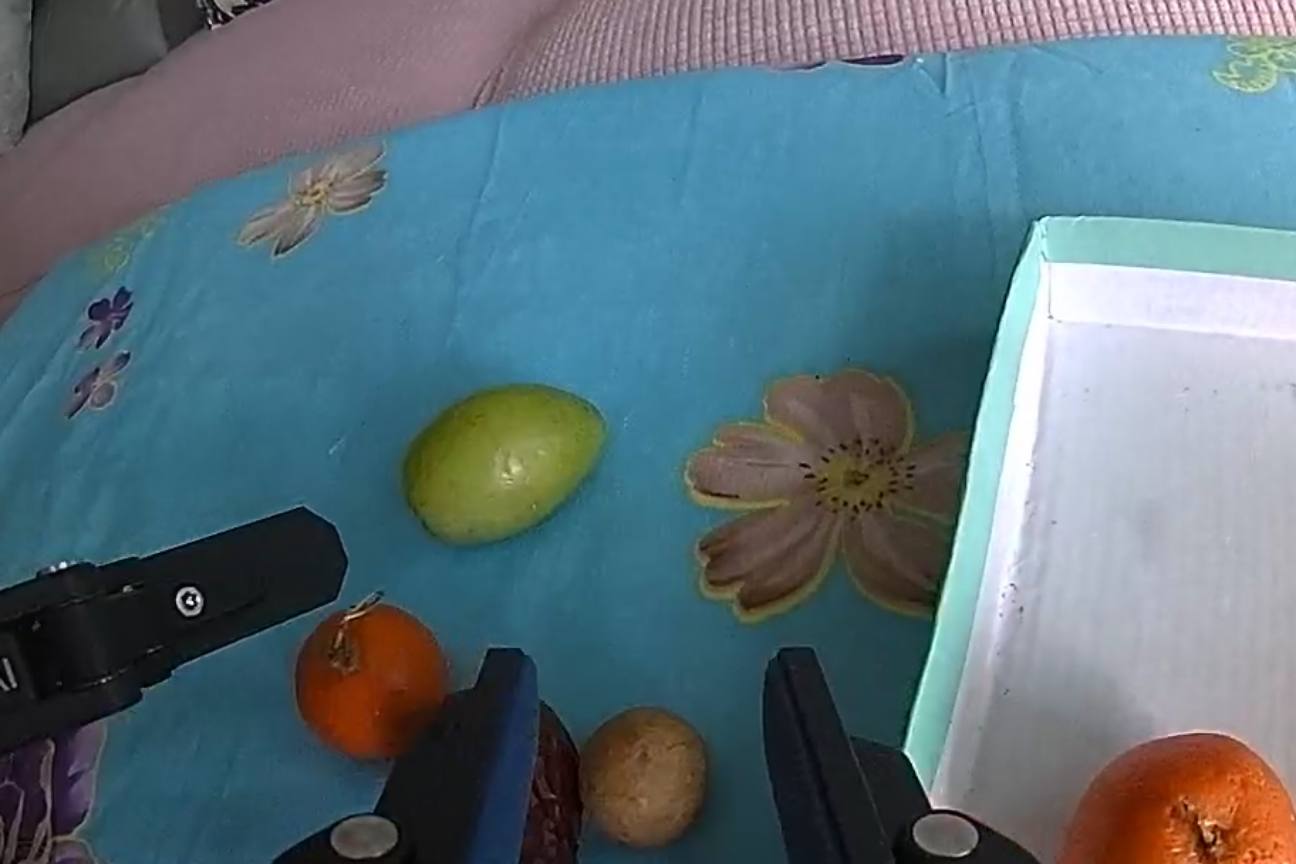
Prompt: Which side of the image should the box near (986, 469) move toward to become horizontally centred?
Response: left

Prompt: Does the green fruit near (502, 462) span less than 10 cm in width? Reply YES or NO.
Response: YES

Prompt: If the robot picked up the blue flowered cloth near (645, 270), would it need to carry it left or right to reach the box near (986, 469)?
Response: right

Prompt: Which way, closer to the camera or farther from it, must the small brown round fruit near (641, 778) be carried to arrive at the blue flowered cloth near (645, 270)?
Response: farther

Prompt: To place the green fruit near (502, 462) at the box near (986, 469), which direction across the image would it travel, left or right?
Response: right

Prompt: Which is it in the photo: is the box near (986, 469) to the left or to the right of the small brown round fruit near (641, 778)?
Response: right

